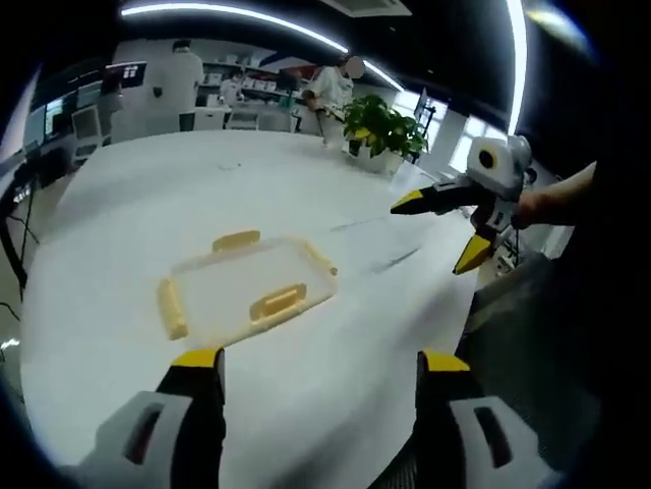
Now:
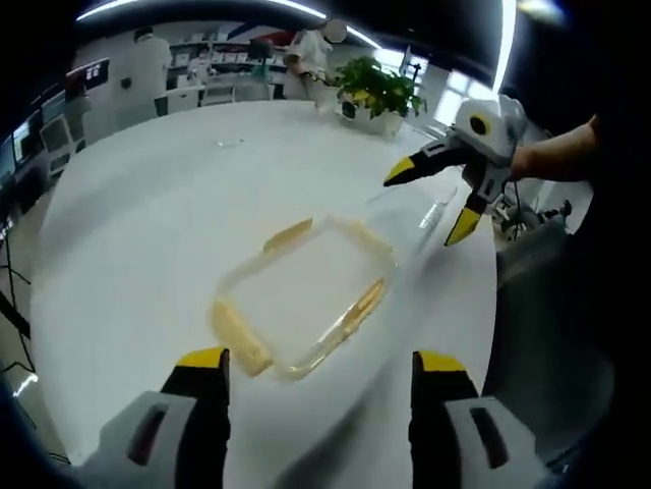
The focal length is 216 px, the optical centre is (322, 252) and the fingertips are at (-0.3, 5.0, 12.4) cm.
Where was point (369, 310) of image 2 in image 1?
[291, 313]
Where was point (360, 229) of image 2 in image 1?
[308, 248]
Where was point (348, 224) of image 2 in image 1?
[299, 243]
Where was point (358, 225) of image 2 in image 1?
[306, 245]
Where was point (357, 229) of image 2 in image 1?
[305, 248]
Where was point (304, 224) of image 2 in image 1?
[251, 234]
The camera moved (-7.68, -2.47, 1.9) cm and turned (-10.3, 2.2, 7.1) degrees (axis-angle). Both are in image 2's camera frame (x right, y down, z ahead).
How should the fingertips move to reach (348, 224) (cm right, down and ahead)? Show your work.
Match in image 1: (299, 243)
Lens distortion: small
Without the rotation = (299, 243) rotated by (10.3, -2.2, -7.1) degrees = (287, 207)
Disparity in x = 287 - 348 = -61 px
Pixels from centre = 287 - 322 = -35 px
Depth = (focal length * move right - pixels from centre * move ahead) / disparity = (216 * (-7.68) - (-35) * 1.9) / (-61) = (-1658.88 - (-66.5)) / (-61) = -1592.38 / (-61) = 26.1 cm
Right of the camera = (x - centre x) * depth / focal length = (348 - 322) * 26.1 / 216 = 3.1 cm
Down from the camera = (y - centre y) * depth / focal length = (224 - 252) * 26.1 / 216 = -3.4 cm
From the fingertips = (right, down, depth) - fingertips = (3.1, -3.4, 26.1) - (-0.3, 5.0, 12.4) = (3.4, -8.4, 13.7) cm
Would the fingertips close on that exact spot? no
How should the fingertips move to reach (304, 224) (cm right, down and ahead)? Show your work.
Match in image 1: (251, 234)
Lens distortion: small
Without the rotation = (251, 234) rotated by (10.3, -2.2, -7.1) degrees = (235, 203)
Disparity in x = 235 - 304 = -69 px
Pixels from centre = 235 - 322 = -87 px
Depth = (focal length * move right - pixels from centre * move ahead) / disparity = (216 * (-7.68) - (-87) * 1.9) / (-69) = (-1658.88 - (-165.3)) / (-69) = -1493.58 / (-69) = 21.6 cm
Right of the camera = (x - centre x) * depth / focal length = (304 - 322) * 21.6 / 216 = -1.8 cm
Down from the camera = (y - centre y) * depth / focal length = (224 - 252) * 21.6 / 216 = -2.8 cm
From the fingertips = (right, down, depth) - fingertips = (-1.8, -2.8, 21.6) - (-0.3, 5.0, 12.4) = (-1.5, -7.8, 9.2) cm
Would the fingertips close on that exact spot? no
